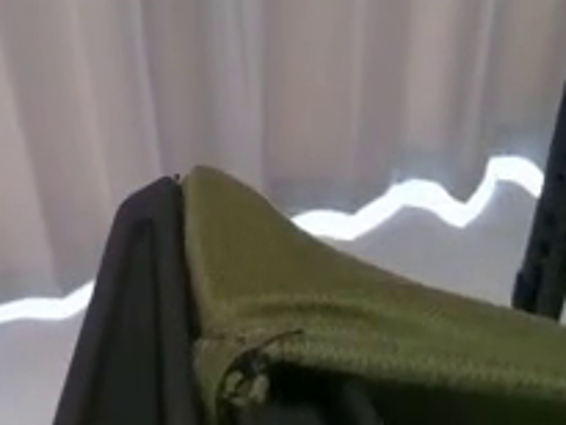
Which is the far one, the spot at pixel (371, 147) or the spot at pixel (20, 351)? the spot at pixel (371, 147)
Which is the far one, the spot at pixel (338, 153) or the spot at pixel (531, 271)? the spot at pixel (338, 153)
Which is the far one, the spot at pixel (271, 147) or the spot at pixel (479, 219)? the spot at pixel (479, 219)
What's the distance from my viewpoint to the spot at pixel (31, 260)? 5.0 feet
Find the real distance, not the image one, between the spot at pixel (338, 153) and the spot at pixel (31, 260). 1.9 feet
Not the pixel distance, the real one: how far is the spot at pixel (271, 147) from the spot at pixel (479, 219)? 1.5 feet
